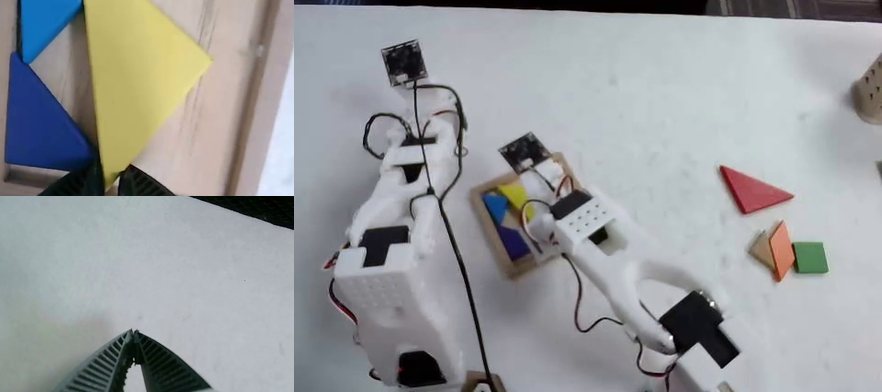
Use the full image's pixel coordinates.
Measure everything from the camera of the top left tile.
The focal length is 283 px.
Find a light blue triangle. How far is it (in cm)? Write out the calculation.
Position in the image: (43, 9)
Endpoints: (18, 19), (72, 19)
Size in the image = 72 - 18 = 54 px
Actual size: about 2.3 cm
Depth = focal length * actual size / size in the image = 283 * 2.3 / 54 = 12.1 cm
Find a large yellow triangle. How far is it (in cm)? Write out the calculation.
Position in the image: (134, 75)
Endpoints: (92, 81), (206, 69)
Size in the image = sqrt((206 - 92)^2 + (81 - 69)^2) = 115 px
Actual size: about 4.9 cm
Depth = focal length * actual size / size in the image = 283 * 4.9 / 115 = 12.1 cm
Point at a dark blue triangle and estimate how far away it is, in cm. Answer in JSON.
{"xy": [36, 129], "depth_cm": 13.0}
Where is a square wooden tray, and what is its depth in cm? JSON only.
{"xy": [253, 132], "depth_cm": 12.2}
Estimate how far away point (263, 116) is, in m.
0.120
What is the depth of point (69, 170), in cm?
13.3
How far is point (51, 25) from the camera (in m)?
0.119
